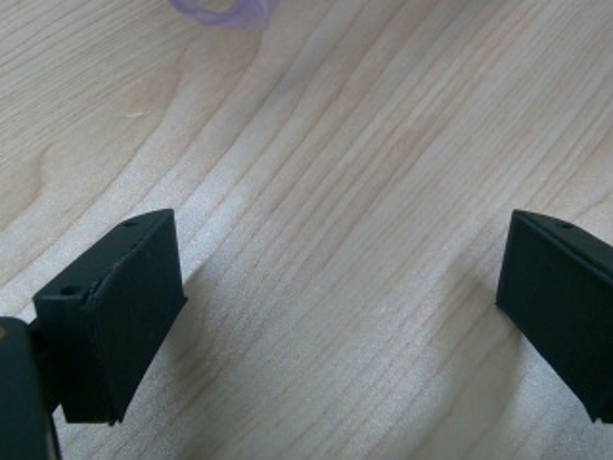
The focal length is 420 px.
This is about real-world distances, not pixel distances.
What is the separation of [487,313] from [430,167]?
43 millimetres

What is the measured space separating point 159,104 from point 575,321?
0.397ft

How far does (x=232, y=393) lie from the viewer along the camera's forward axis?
92 millimetres

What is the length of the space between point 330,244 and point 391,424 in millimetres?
44

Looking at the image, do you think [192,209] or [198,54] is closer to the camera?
[192,209]

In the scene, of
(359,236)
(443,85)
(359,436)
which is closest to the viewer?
(359,436)

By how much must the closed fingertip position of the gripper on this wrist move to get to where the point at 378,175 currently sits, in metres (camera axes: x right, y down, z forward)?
(0.010, -0.023, 0.004)

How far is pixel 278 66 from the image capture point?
0.14 metres

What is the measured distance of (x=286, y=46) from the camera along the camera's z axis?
0.458 ft

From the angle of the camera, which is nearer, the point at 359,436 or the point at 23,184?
the point at 359,436

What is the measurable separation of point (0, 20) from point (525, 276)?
0.18 meters

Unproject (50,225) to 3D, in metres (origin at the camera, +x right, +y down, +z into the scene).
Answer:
(-0.068, -0.001, 0.110)

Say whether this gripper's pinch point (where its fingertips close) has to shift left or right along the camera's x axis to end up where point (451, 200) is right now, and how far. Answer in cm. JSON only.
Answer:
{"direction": "right", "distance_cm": 2.9}

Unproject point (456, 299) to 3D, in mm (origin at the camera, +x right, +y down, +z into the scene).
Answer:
(37, 17, 101)

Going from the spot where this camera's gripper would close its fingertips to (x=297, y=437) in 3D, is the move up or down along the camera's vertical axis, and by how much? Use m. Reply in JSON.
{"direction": "down", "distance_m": 0.037}

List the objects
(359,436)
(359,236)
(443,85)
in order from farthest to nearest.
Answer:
(443,85)
(359,236)
(359,436)

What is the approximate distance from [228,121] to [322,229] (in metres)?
0.04

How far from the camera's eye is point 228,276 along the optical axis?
0.341ft

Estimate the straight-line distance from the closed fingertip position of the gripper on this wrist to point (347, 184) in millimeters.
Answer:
20

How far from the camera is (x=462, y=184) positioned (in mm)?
116

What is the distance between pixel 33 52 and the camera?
0.14m

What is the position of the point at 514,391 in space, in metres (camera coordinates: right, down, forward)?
(0.046, 0.036, 0.092)

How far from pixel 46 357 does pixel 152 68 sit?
10.4cm

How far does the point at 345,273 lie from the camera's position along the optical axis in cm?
10.4

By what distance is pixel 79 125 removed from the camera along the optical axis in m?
0.12

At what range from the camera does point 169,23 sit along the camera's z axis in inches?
5.70

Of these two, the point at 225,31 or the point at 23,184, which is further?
the point at 225,31
